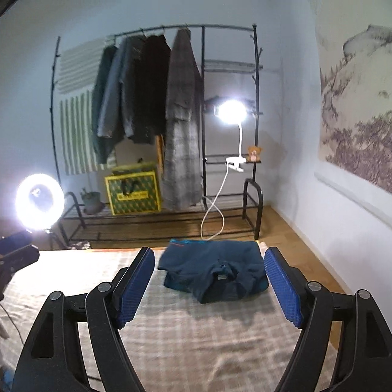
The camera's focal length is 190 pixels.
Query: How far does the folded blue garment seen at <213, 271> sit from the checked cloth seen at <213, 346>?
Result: 217 mm.
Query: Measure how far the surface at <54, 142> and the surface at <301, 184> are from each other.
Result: 1966 mm.
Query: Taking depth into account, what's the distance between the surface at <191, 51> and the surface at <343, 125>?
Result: 943 mm.
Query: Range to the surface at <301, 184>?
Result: 1317 mm.
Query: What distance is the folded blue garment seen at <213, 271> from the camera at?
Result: 496 mm.
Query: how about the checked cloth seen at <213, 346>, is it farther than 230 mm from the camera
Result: Yes.
